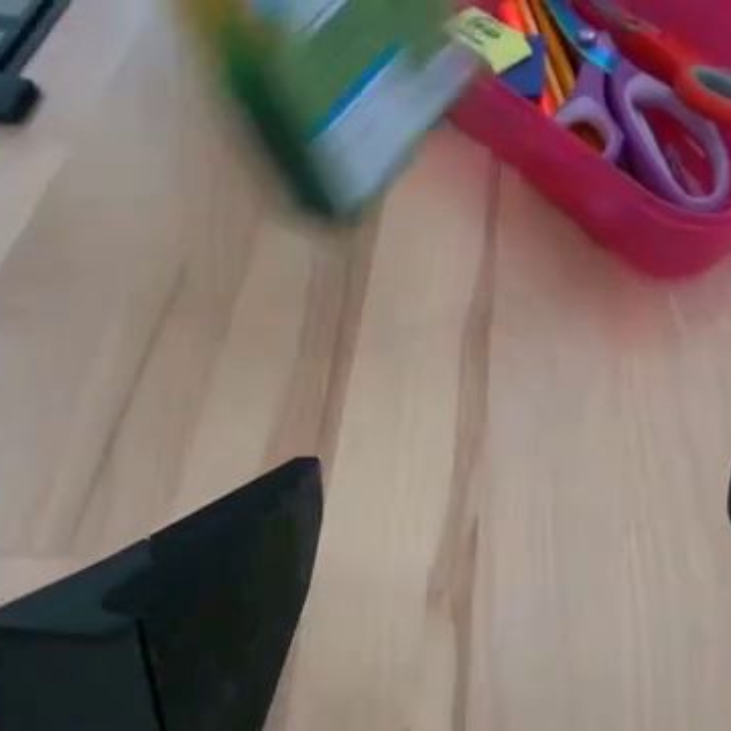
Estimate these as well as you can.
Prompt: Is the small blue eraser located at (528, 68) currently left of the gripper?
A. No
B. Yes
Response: A. No

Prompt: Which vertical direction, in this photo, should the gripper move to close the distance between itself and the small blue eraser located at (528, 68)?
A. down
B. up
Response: B. up

